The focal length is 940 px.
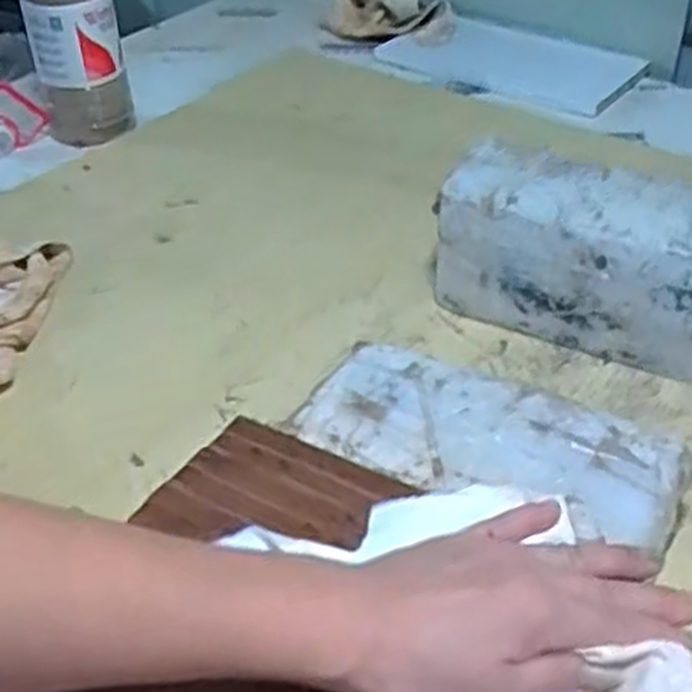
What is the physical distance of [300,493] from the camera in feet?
1.59

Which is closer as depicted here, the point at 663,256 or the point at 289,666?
the point at 289,666

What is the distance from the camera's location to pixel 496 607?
37.0 centimetres

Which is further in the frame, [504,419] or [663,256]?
[663,256]

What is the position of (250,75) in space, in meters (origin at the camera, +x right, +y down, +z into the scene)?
(-0.104, -0.294, 1.016)

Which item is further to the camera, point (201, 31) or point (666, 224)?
point (201, 31)

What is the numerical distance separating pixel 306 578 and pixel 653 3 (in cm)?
105.4

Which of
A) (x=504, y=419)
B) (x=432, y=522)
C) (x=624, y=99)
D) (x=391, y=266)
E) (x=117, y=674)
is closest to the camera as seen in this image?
(x=117, y=674)

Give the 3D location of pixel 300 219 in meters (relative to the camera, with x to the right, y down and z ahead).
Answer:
(-0.037, -0.103, 0.767)

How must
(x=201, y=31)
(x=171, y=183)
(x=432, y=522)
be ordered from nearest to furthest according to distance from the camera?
(x=432, y=522)
(x=171, y=183)
(x=201, y=31)

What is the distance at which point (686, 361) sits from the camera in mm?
625

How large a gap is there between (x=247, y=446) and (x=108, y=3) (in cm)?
55.9

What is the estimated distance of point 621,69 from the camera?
41.02 inches

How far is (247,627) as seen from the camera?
0.34 m

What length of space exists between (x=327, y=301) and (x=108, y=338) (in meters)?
0.16

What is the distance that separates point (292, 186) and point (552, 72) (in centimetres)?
39.9

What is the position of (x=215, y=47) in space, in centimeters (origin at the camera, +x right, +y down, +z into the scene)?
(-15.9, -36.2, 113.7)

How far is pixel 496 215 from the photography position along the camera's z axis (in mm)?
617

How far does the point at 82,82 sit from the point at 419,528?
0.67 meters

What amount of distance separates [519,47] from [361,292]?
1.763 ft

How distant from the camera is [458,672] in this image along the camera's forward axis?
36.3 centimetres

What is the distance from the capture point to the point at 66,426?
0.62m

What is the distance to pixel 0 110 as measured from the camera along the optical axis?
98.1cm
